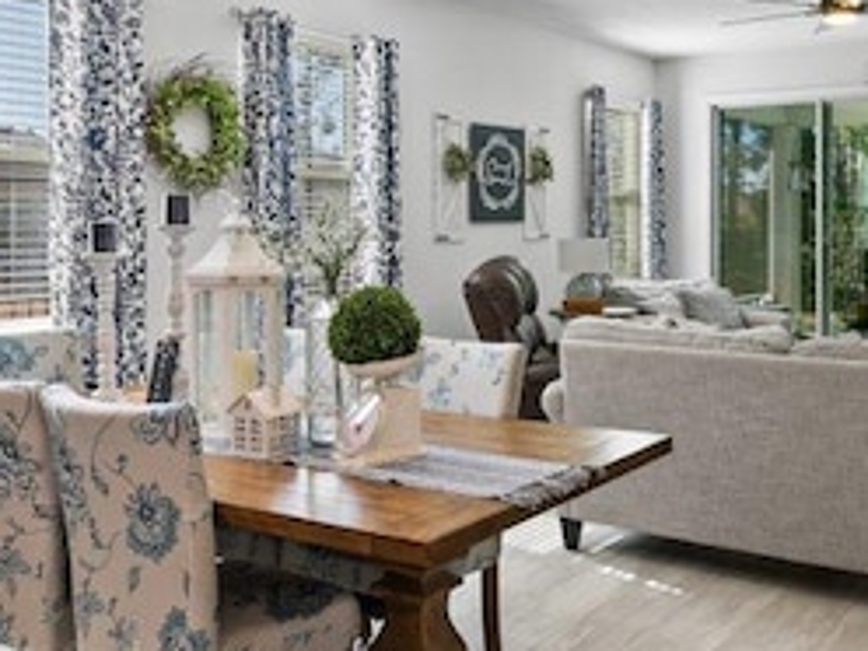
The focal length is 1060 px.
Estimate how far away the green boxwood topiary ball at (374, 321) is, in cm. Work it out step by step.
Edges: (327, 328), (422, 328)
Actual size: about 22.3 cm
Size in the image = 422 - 327 = 95 px
Distance = focal length * actual size / size in the image = 1060 * 22.3 / 95 = 248.8 cm
